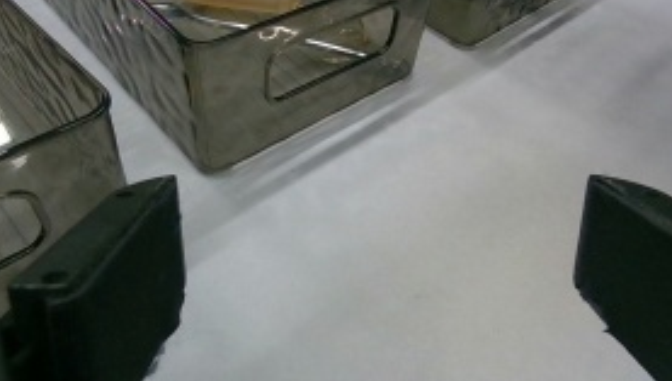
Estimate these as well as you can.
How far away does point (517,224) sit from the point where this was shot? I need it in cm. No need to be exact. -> 25 centimeters
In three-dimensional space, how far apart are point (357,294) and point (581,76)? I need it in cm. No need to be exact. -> 23 centimeters
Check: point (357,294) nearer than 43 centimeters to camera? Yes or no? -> yes
